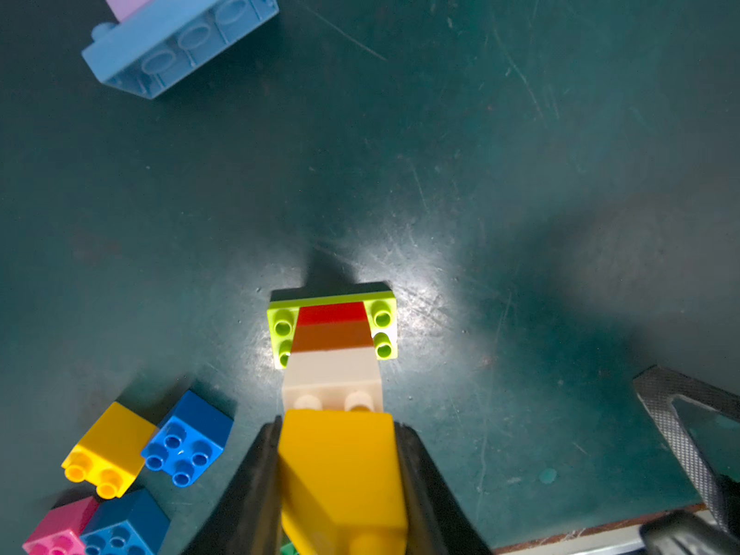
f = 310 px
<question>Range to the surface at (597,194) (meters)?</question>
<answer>Roughly 0.156 m.</answer>
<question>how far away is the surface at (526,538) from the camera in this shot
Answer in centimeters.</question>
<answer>Depth: 22.9 cm.</answer>
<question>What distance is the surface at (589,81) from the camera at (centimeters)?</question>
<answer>Depth: 14.0 cm.</answer>
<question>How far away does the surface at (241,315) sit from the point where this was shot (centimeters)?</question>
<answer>It's roughly 15.2 cm from the lens.</answer>
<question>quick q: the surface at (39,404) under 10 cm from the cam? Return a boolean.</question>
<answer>false</answer>
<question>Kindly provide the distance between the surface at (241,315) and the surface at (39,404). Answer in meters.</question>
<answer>roughly 0.124 m</answer>
